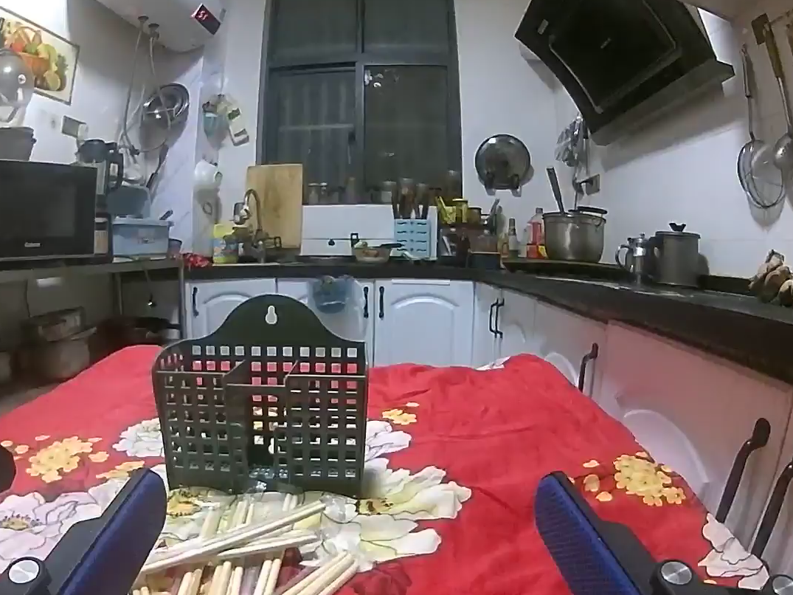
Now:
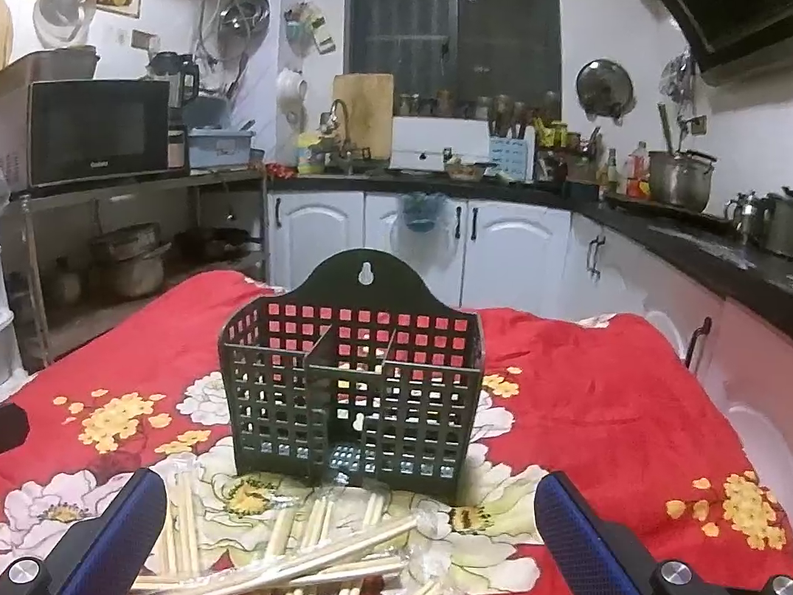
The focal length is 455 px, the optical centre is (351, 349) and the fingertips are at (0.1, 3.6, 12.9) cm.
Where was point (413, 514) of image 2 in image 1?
[323, 502]
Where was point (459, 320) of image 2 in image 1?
[350, 348]
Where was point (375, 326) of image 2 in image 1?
[281, 359]
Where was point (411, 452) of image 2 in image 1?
[318, 462]
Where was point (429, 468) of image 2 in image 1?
[335, 472]
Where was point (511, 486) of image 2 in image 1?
[410, 483]
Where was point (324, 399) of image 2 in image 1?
[240, 413]
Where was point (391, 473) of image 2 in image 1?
[302, 477]
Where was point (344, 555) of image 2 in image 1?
[265, 531]
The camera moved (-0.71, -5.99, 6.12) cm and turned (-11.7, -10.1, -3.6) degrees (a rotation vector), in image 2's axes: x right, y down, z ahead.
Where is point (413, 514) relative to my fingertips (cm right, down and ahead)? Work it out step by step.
Match in image 1: (323, 502)
Lens distortion: small
With the camera's turn undone = (323, 502) rotated by (11.7, 10.1, 3.6) degrees = (397, 405)
Parallax in y = 405 - 514 = -109 px
Pixels from centre = 405 - 349 = 56 px
Depth = (focal length · move down - pixels from centre · move ahead) / parallax = (455 · (-5.99) - 56 · 6.12) / (-109) = (-2725.45 - 342.72) / (-109) = -3068.17 / (-109) = 28.1 cm
Right of the camera ≈ 4.0 cm
Down from the camera ≈ 10.7 cm
From the fingertips = (right, down, depth) - fingertips = (4.0, 10.7, 28.1) - (0.1, 3.6, 12.9) = (3.9, 7.1, 15.2) cm
Between the fingers? no
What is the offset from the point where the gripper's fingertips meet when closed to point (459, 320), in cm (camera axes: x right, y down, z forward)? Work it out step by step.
Match in image 1: (350, 348)
Lens distortion: small
With the camera's turn undone = (350, 348) rotated by (11.7, 10.1, 3.6) degrees = (435, 255)
Parallax in y = 255 - 320 = -65 px
Pixels from centre = 255 - 349 = -94 px
Depth = (focal length · move down - pixels from centre · move ahead) / parallax = (455 · (-5.99) - (-94) · 6.12) / (-65) = (-2725.45 - (-575.28)) / (-65) = -2150.17 / (-65) = 33.1 cm
Right of the camera = (x - centre x) · depth / focal length = (459 - 351) · 33.1 / 455 = 7.9 cm
Down from the camera = (y - centre y) · depth / focal length = (320 - 349) · 33.1 / 455 = -2.1 cm
From the fingertips = (right, down, depth) - fingertips = (7.9, -2.1, 33.1) - (0.1, 3.6, 12.9) = (7.8, -5.7, 20.2) cm
Between the fingers? no
